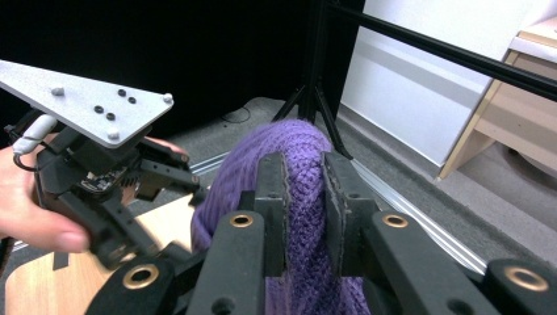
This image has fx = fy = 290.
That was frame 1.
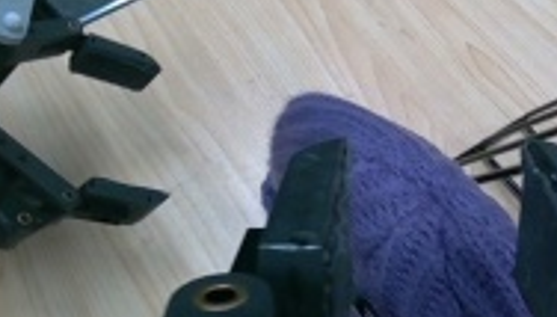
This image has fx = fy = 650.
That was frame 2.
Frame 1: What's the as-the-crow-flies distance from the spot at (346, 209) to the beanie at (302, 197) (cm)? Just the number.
2
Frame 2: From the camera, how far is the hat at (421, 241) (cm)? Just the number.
13
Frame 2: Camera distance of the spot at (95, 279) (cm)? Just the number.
35
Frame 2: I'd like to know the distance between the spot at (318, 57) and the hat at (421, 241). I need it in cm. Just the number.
28
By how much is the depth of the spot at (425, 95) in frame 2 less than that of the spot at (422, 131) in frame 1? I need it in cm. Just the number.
107
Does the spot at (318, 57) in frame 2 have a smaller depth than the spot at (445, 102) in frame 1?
yes
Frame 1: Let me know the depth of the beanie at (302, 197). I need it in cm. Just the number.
10
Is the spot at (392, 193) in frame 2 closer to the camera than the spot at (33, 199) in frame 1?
yes
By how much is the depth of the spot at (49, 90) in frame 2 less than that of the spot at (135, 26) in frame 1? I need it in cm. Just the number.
71
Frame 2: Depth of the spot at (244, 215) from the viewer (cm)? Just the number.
35
